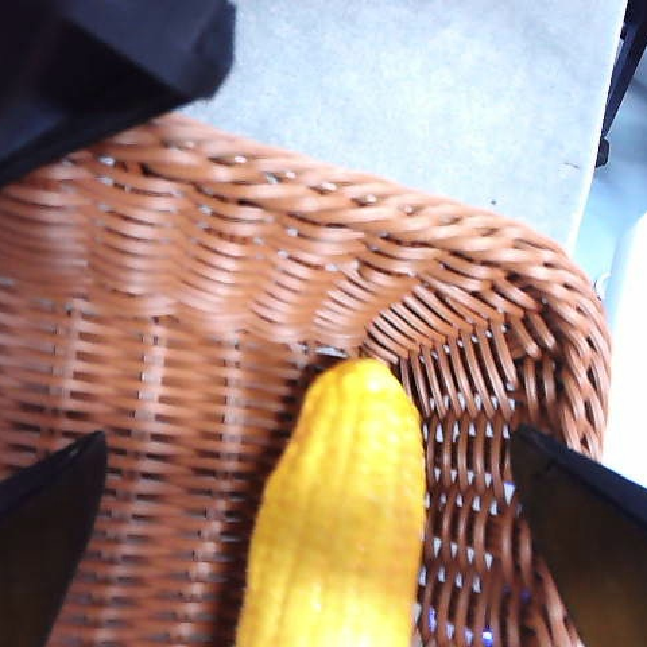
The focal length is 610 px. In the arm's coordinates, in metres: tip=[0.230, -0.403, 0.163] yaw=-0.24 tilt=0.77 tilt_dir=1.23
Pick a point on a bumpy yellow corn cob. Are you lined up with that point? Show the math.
Bumpy yellow corn cob: at (339, 518)
Spot straight below the gripper: (296, 476)
Gap right in the image ≈ 0.011 m
Gap up in the image ≈ -0.012 m
Image right, in the arm's axes = (cos(yaw), sin(yaw)) = (cos(-0.24), sin(-0.24)) = (0.971, -0.238)
Image up, in the arm's axes = (-sin(yaw), cos(yaw)) = (0.238, 0.971)
Move = gap right · image right + gap up · image up = 0.011 · (0.971, -0.238) + (-0.012) · (0.238, 0.971) = (0.008, -0.014) m
Target = tip + move = (0.230, -0.403) + (0.008, -0.014) = (0.238, -0.417) m
Length of the move = √(0.008² + (-0.014)²) = 0.016 m
Lined up (within 0.02 m)? 0.016 < 0.02, so yes
